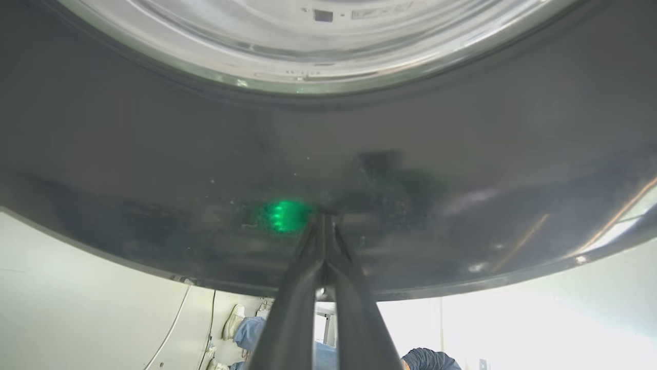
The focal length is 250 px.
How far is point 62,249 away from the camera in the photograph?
0.477m
